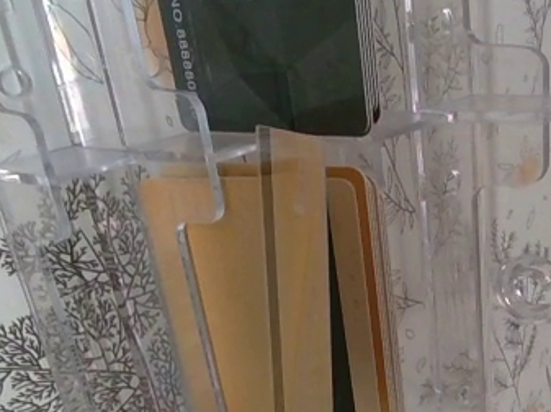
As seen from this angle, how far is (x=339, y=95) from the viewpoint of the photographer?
121 millimetres

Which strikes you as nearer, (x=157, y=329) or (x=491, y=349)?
(x=157, y=329)

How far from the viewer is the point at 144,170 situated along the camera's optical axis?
151 mm

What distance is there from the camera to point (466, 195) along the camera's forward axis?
10.43 inches

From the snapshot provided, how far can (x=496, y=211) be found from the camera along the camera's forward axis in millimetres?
280

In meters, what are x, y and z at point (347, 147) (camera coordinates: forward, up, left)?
(0.123, 0.011, -0.014)

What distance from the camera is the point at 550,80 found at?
28.9 centimetres

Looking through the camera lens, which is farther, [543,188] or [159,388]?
[543,188]

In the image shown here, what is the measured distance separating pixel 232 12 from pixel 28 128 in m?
0.061

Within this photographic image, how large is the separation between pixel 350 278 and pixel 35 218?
83mm

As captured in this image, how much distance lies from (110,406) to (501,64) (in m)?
0.200

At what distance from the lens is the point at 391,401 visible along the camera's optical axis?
0.451ft

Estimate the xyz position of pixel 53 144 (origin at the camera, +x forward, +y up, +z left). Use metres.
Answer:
(0.163, 0.015, 0.054)

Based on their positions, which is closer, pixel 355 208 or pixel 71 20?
pixel 355 208

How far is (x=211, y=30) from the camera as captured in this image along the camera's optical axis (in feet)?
0.453

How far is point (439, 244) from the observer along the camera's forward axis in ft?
0.853

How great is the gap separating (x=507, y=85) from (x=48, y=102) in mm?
190
